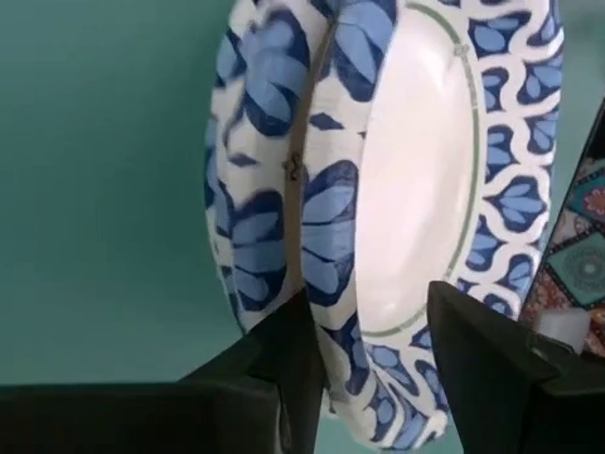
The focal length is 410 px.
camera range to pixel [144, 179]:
0.131 metres
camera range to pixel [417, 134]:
0.175 metres
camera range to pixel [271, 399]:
0.056 metres
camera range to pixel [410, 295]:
0.186 metres
